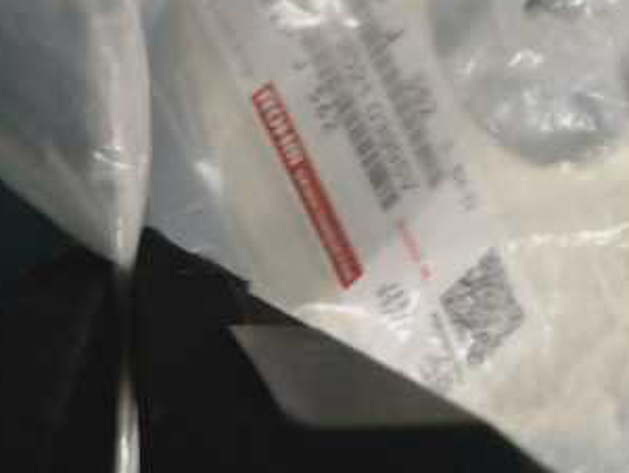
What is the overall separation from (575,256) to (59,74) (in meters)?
0.092

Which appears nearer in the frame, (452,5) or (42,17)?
(42,17)

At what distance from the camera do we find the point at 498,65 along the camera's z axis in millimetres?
201

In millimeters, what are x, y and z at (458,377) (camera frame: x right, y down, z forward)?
(21, 21, 199)

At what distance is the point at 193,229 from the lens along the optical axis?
177 mm

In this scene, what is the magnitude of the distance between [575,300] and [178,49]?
0.079m

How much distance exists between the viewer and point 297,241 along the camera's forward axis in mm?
184

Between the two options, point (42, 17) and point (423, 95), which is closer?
point (42, 17)

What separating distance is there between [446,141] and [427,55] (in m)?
0.013

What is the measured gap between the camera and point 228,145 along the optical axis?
0.584 ft

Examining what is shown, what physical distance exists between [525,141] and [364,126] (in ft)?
0.100

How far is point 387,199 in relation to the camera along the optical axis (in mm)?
190

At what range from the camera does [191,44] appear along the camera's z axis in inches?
6.83

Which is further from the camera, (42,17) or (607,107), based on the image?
(607,107)

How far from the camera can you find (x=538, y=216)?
20.7 cm

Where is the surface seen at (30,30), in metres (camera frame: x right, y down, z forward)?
(-0.034, -0.025, 0.158)

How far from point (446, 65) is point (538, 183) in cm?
2.5

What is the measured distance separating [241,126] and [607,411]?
3.24 inches

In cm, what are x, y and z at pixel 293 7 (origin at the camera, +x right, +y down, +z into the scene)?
(-0.3, -3.1, 17.9)

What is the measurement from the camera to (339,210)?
18.6 centimetres

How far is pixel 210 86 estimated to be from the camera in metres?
0.176
